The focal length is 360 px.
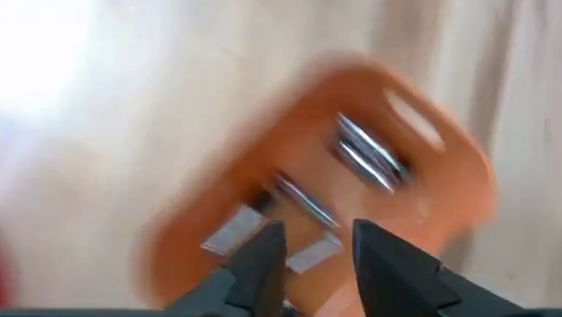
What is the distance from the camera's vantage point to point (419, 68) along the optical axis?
22.3 centimetres

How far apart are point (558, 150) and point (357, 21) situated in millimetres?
144

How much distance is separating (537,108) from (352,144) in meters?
0.114

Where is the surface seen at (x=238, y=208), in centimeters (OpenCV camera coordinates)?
(-2.5, 3.0, 21.5)

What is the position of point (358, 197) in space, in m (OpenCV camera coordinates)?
(0.046, 0.023, 0.211)

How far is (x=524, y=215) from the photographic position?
0.202m

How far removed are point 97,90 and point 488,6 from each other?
0.844 ft

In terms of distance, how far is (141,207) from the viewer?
0.732 feet

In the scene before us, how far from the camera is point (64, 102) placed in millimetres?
240

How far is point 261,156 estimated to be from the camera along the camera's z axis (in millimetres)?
207

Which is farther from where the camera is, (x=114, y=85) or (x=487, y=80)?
(x=114, y=85)

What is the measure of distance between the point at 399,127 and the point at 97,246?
19.2 centimetres

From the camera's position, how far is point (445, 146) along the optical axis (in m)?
0.169

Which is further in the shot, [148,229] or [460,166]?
[148,229]

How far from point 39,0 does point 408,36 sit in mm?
251

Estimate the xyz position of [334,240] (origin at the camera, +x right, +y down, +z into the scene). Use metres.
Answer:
(0.031, 0.048, 0.207)

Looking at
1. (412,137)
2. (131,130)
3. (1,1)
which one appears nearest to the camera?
(412,137)

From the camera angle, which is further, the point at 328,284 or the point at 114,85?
the point at 114,85

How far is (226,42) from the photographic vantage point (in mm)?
238

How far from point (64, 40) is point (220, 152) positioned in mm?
135

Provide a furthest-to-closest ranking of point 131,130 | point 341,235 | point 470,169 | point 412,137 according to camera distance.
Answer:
point 131,130, point 341,235, point 412,137, point 470,169

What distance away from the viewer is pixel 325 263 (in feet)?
0.673

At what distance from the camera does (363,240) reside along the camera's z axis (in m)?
0.091
